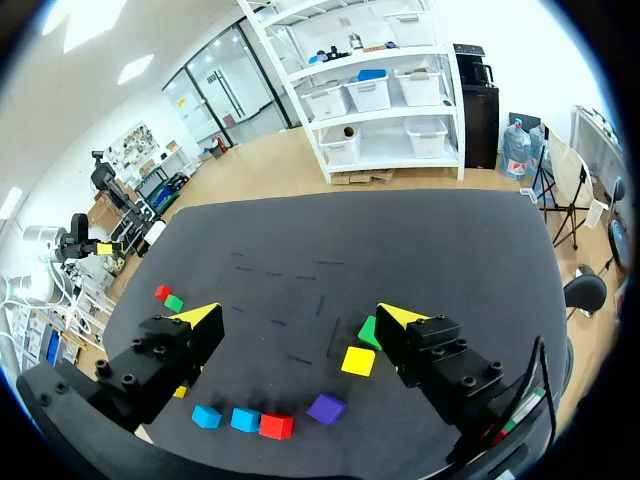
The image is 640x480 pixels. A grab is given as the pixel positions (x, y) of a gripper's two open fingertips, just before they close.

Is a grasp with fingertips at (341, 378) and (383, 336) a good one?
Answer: No

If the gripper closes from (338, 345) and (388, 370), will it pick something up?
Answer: Yes

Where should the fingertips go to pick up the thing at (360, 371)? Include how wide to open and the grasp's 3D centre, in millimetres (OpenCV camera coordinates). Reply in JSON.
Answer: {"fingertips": [[340, 357], [381, 367]], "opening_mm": 55, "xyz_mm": [65, 157, 217]}

